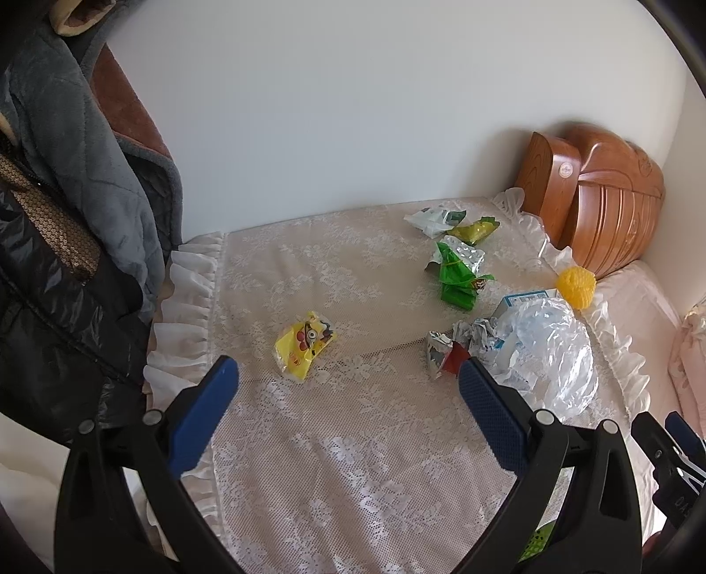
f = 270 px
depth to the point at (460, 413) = 26.4 cm.
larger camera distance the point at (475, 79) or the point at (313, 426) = The point at (475, 79).
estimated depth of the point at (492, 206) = 52.5 cm.
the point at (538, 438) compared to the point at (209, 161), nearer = The point at (538, 438).
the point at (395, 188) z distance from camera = 49.5 cm.
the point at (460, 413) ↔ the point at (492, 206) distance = 45.9 cm.
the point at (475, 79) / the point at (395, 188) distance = 27.9 cm.
